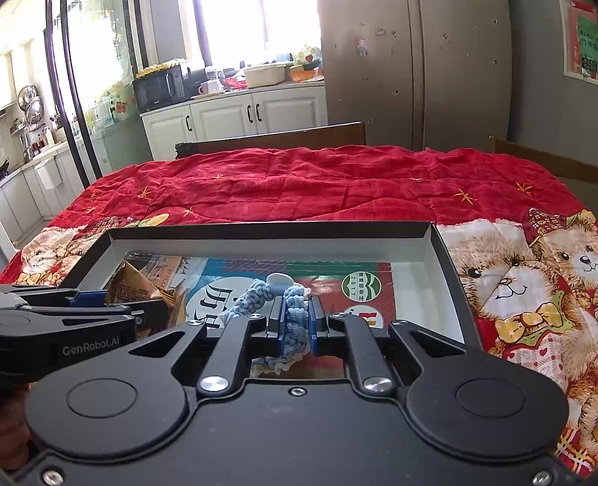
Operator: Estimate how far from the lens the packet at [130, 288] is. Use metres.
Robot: 0.176 metres
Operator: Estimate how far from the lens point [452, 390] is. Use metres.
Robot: 0.048 metres
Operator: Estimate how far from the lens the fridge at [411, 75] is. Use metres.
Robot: 0.991 metres
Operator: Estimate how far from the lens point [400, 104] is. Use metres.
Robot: 1.080 metres
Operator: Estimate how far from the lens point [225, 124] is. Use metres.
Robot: 1.646 metres
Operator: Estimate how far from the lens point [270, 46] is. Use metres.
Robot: 1.692 metres
